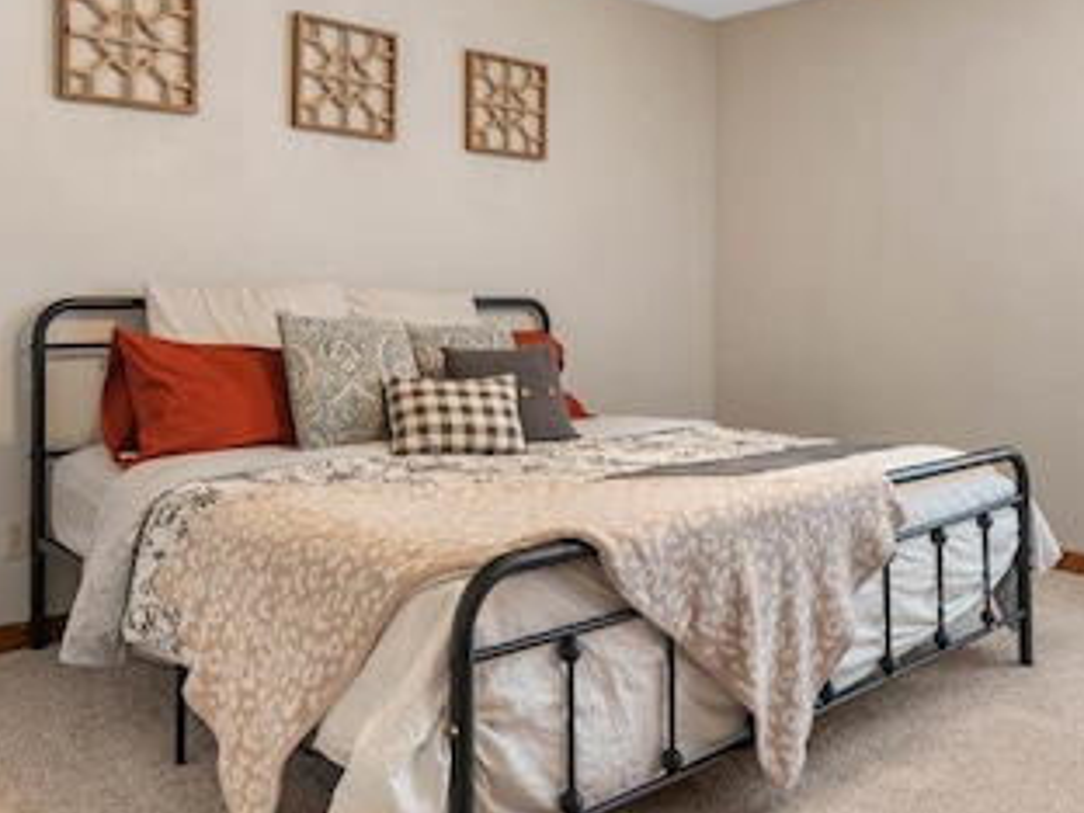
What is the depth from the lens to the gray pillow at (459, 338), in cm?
363.9
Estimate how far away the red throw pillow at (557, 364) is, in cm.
400.6
